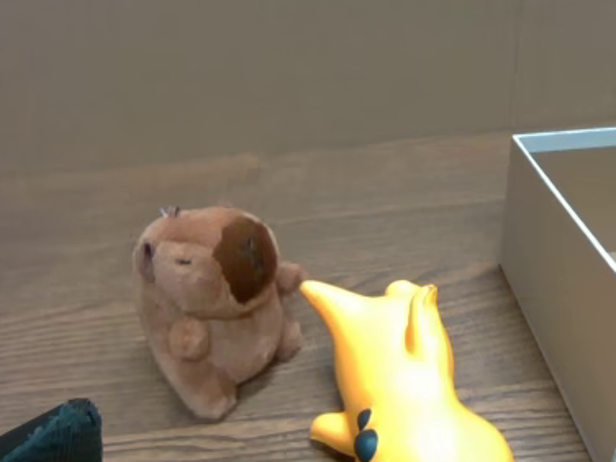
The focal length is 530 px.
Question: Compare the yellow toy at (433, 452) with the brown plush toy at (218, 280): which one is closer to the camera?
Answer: yellow toy

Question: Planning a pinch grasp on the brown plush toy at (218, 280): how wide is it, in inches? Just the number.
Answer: 3.4

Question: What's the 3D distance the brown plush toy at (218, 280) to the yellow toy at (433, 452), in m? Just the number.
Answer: 0.128

